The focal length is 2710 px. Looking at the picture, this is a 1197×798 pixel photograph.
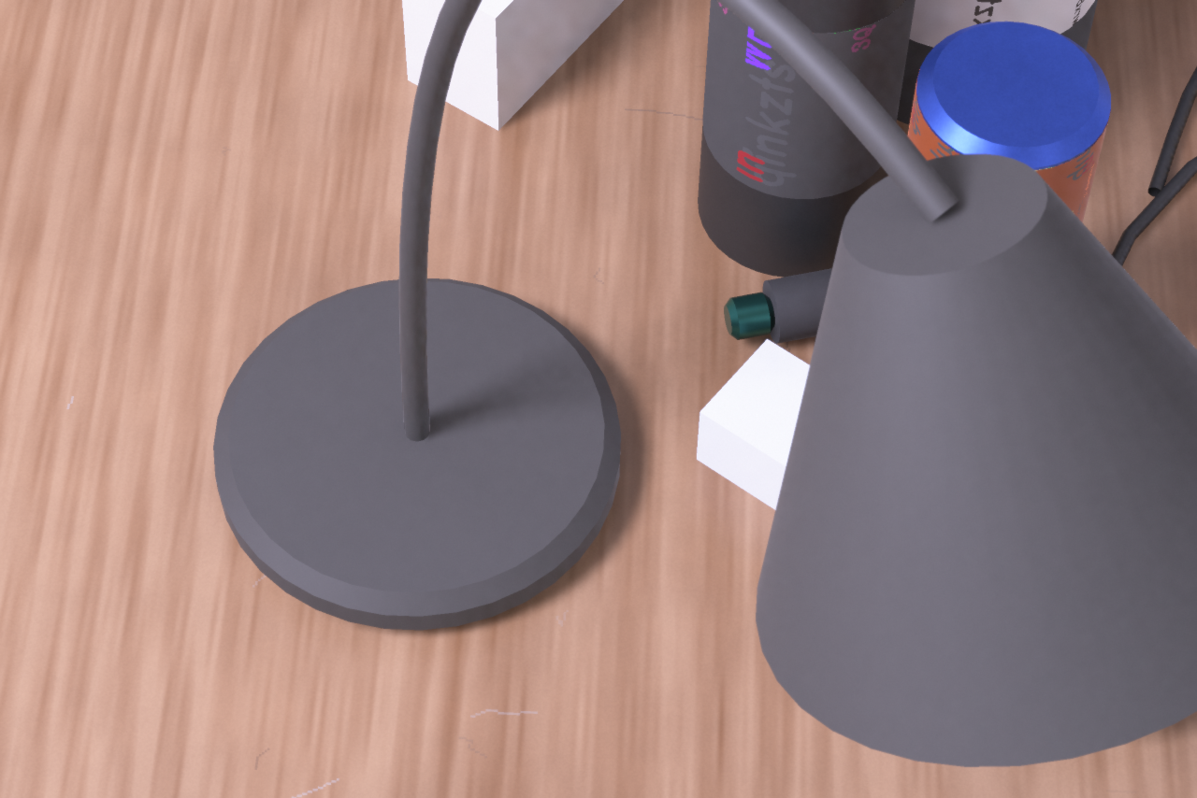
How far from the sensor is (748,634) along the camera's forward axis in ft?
2.591

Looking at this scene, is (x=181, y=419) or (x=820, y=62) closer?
(x=820, y=62)

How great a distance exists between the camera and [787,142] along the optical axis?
0.810 m

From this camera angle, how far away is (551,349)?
2.707 feet

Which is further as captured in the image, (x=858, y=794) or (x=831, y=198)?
(x=831, y=198)

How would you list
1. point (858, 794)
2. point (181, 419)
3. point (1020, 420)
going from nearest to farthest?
point (1020, 420) < point (858, 794) < point (181, 419)

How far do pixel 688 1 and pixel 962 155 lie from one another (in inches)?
16.17

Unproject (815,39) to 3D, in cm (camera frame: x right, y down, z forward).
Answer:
(4.2, -6.9, 52.1)

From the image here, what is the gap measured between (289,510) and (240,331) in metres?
0.083

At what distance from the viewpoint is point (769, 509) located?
2.672 feet

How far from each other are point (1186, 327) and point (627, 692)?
0.725 ft

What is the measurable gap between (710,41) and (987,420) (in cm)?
32.4

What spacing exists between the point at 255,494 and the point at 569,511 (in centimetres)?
9.2

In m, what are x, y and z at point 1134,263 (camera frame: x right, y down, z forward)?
(0.172, -0.043, 0.869)

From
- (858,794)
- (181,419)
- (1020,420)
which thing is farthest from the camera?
(181,419)

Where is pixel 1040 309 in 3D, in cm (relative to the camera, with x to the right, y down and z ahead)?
(8.3, -1.7, 50.7)

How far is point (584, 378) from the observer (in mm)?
819

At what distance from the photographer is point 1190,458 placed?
1.716ft

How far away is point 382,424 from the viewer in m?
0.809

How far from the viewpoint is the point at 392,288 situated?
2.748ft

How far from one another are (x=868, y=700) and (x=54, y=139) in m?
0.450

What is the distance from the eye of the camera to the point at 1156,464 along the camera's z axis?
0.518 meters
